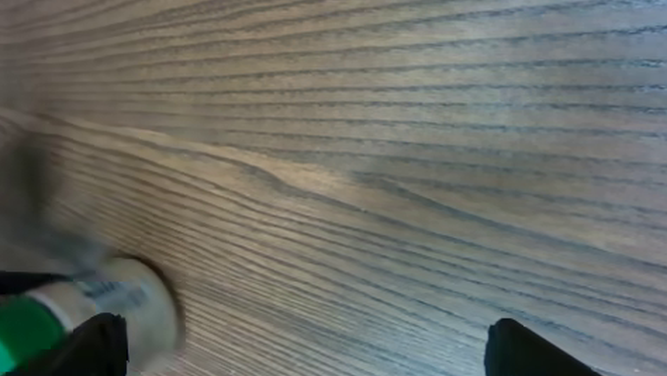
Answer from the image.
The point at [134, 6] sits 23 centimeters from the camera.
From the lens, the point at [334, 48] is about 18 centimeters away.
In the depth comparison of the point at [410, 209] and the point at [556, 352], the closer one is the point at [556, 352].
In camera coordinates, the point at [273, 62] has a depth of 20 centimeters.
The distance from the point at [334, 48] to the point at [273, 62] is 3 centimeters.
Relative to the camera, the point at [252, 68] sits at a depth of 20 centimeters.
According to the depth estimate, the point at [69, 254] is 29 centimeters from the camera.
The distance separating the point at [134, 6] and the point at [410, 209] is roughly 17 centimeters.
